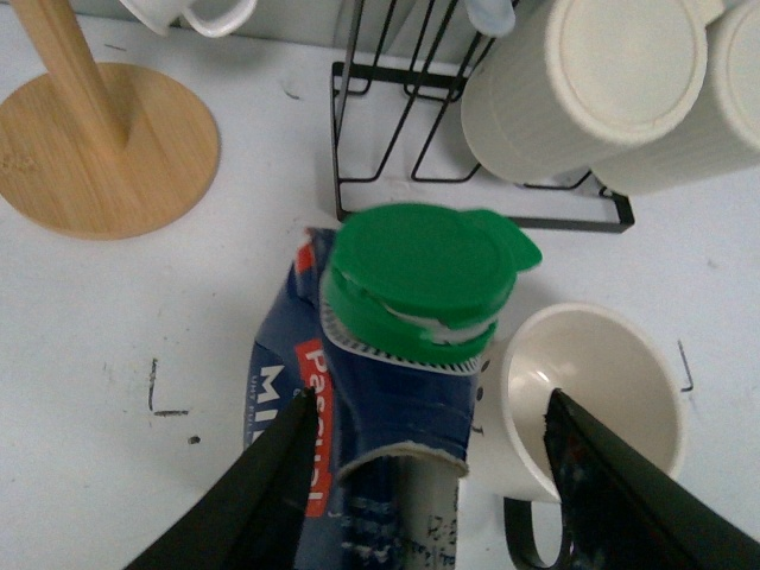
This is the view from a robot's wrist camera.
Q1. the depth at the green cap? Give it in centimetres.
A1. 8.7 centimetres

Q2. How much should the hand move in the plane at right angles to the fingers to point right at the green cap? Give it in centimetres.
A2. Left by 0.1 centimetres, up by 2.9 centimetres

